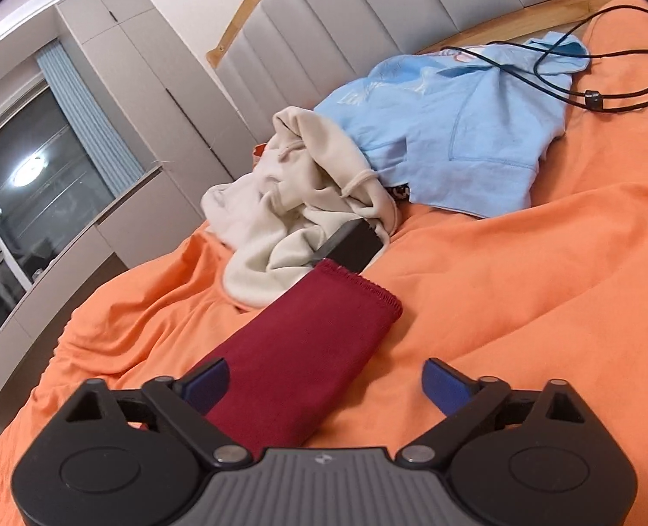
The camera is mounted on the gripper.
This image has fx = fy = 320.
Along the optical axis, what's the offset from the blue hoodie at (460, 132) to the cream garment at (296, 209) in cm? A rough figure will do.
17
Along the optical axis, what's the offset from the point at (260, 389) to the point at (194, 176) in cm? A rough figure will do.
142
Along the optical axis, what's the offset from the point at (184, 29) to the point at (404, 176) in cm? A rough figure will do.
-110
